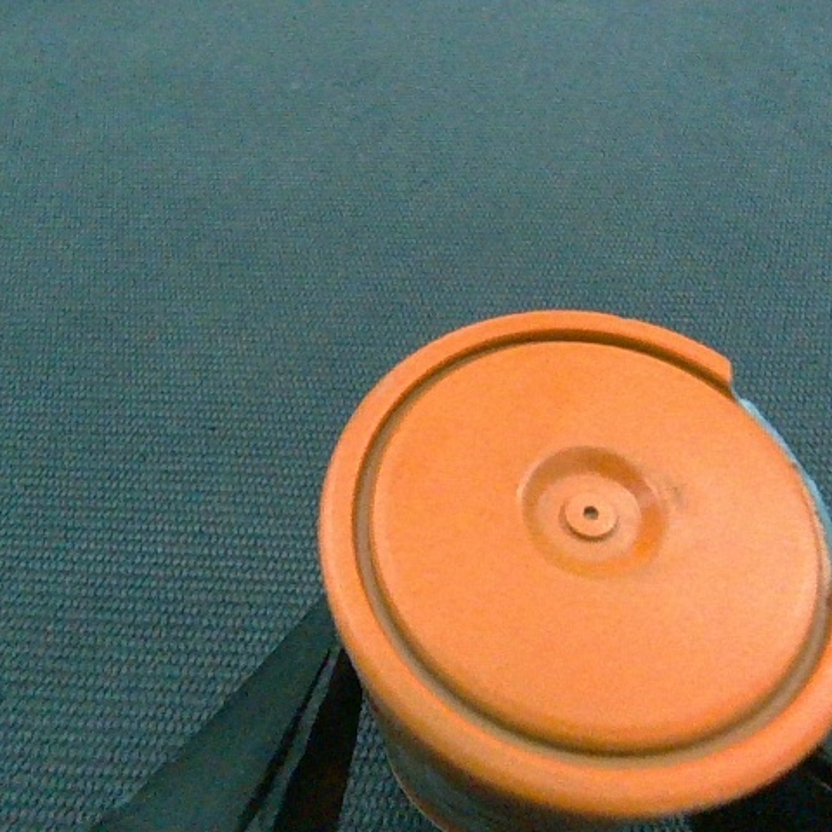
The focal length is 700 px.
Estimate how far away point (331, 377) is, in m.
0.170
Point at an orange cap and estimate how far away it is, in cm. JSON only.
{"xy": [597, 624], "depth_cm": 6.0}
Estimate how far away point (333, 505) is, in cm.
6.6
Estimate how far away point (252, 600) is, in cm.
13.6
